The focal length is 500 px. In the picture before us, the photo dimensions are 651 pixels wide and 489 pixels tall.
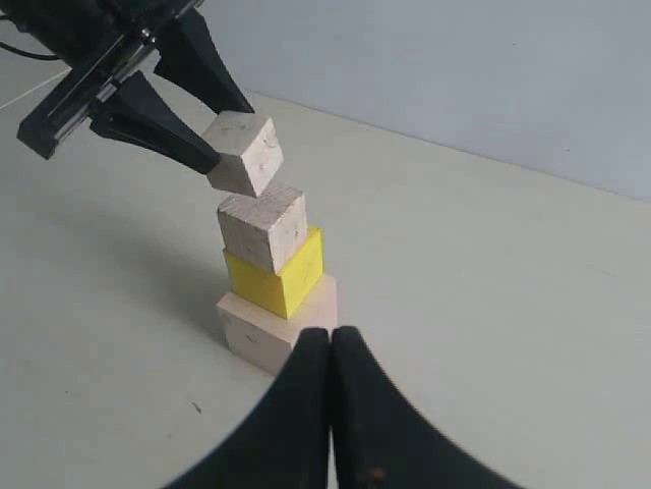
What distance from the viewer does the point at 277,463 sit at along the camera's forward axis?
6.5cm

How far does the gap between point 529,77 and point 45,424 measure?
64.1cm

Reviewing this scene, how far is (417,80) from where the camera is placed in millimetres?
697

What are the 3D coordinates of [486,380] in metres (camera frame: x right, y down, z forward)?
(0.154, 0.146, 0.477)

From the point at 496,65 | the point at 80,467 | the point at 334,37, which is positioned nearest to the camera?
the point at 80,467

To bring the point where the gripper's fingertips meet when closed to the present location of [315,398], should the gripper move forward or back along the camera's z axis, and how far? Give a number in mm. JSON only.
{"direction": "back", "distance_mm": 36}

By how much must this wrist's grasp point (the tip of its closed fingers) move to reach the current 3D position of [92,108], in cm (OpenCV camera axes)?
(-12.8, -9.8, 15.7)

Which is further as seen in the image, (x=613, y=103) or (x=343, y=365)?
(x=613, y=103)

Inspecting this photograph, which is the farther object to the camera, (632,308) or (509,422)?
(632,308)

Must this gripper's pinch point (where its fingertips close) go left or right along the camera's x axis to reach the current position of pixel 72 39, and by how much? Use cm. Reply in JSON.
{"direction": "left", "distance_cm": 14.3}

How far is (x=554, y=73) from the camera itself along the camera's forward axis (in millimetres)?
593

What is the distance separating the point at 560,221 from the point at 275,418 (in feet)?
2.03

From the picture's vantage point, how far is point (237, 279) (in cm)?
43.7

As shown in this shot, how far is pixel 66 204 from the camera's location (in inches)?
27.24

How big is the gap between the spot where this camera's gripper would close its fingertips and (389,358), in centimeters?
39.5

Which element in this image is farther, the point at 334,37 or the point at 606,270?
the point at 334,37

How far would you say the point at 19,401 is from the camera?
49.0 cm

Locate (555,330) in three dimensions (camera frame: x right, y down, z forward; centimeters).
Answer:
(23.5, 10.6, 51.2)

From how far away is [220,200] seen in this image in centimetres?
68.4

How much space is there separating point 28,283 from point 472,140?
0.60 meters

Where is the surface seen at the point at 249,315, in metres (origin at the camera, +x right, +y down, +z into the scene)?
(-0.066, 0.079, 0.444)

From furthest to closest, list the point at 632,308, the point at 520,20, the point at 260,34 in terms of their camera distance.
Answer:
the point at 260,34
the point at 520,20
the point at 632,308

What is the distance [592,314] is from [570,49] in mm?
292

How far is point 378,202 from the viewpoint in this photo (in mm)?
663

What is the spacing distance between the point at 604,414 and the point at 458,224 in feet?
0.84

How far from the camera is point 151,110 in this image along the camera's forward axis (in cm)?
29.1

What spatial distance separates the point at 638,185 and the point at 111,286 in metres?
0.65
